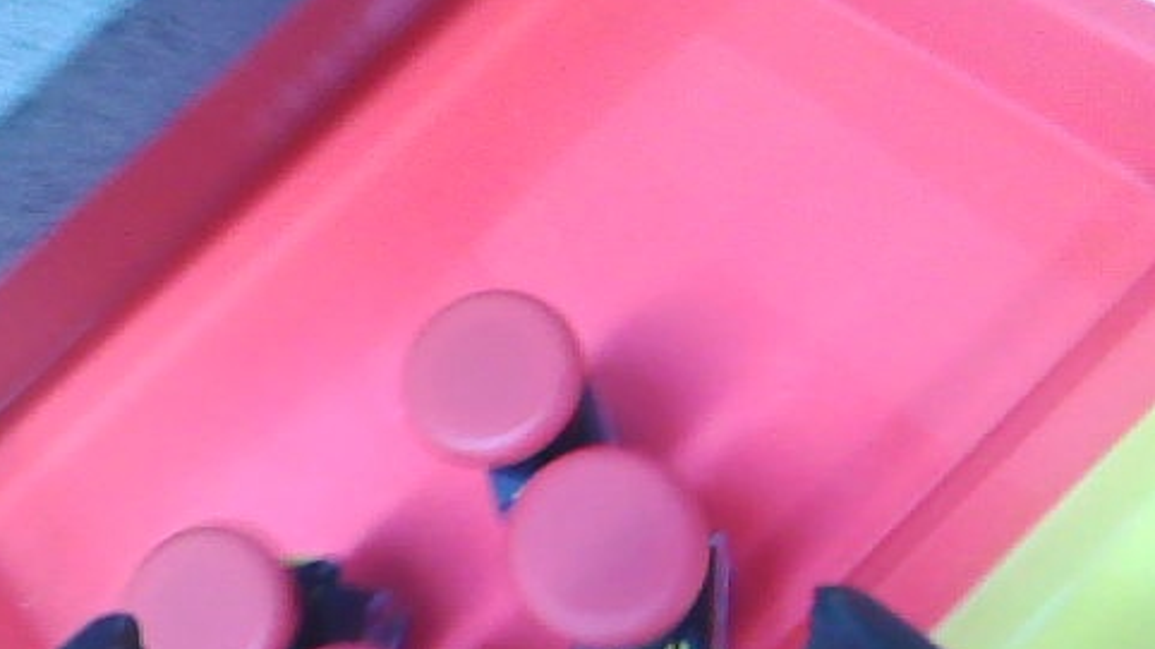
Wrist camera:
<question>Scanning sideways across the image, starting from which edge, left or right, would the red tray at (x=866, y=185) turn up sooner?</question>
<answer>right</answer>
<question>A crop window starts centred on the image; to bring it closer to the red tray at (x=866, y=185), should it slide right or left?</question>
<answer>right</answer>
